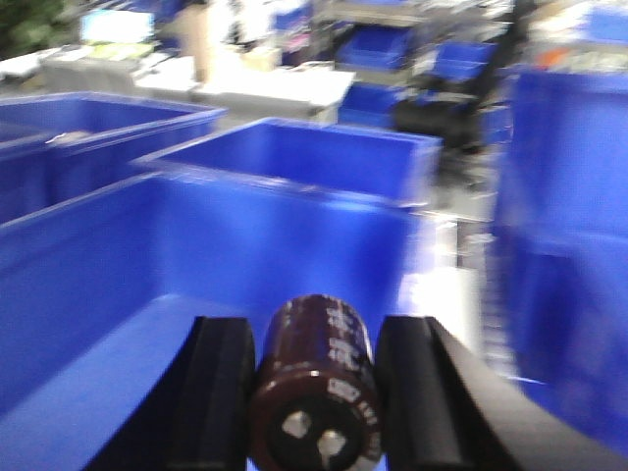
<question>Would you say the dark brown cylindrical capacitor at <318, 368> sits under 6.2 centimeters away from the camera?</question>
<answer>nope</answer>
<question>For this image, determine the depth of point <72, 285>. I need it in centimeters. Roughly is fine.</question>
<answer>about 44 centimeters</answer>
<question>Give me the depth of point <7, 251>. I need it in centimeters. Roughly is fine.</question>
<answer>about 37 centimeters</answer>
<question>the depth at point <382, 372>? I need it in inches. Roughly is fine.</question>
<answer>about 4 inches</answer>
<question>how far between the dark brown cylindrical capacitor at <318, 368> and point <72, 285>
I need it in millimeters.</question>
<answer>about 405 millimeters</answer>
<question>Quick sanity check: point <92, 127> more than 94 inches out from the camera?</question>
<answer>nope</answer>
